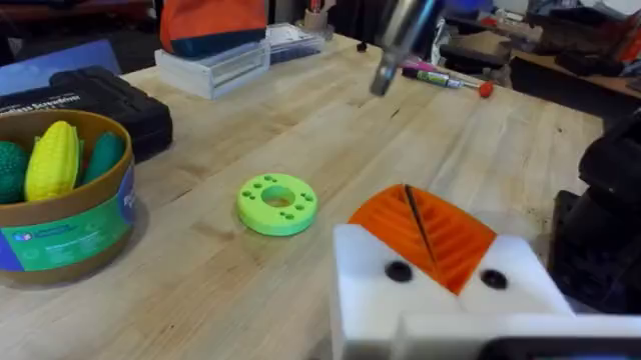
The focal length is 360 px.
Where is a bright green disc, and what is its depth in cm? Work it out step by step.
Pixel: (276, 198)
Opposite edges: (237, 205), (315, 205)
Apparent span = 315 - 237 = 78 px
True span: about 8.4 cm
Depth = focal length * true span / apparent span = 360 * 8.4 / 78 = 38.8 cm
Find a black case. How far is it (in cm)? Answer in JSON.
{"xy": [85, 89], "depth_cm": 45.2}
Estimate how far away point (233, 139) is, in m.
0.520
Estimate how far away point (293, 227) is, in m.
0.381
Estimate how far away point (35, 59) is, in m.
1.283
